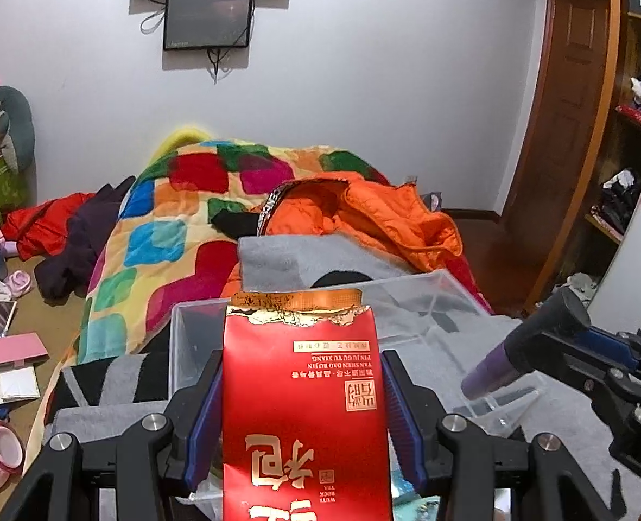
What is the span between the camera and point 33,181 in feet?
4.23

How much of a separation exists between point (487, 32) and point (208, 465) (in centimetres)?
238.1

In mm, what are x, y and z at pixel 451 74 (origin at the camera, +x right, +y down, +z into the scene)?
(802, -1132, 1690)

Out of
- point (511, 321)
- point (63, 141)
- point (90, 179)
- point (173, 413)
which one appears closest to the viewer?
point (173, 413)

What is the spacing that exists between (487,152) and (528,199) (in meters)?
0.45

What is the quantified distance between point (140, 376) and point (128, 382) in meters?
0.01

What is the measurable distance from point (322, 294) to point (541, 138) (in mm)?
2450

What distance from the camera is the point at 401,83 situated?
1665 mm

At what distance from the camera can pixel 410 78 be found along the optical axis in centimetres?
165.8

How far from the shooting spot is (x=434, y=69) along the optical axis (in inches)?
64.90

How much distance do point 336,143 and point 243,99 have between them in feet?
1.88

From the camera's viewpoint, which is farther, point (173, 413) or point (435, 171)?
point (435, 171)

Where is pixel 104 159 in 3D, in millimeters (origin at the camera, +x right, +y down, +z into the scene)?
(-1117, -540, 1419)

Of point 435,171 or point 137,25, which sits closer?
point 137,25

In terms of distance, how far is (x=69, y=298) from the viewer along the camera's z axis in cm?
67.5

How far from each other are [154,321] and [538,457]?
0.50 metres

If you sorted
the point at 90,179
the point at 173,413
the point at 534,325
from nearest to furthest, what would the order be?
the point at 173,413 → the point at 534,325 → the point at 90,179

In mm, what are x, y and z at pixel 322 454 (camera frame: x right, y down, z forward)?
(1, 60, 91)

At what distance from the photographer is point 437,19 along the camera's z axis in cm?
146.0

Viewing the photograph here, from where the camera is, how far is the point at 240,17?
1188 mm

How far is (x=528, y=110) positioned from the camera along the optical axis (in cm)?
188.4

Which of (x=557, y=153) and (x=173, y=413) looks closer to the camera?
(x=173, y=413)

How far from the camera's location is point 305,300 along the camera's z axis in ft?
0.40
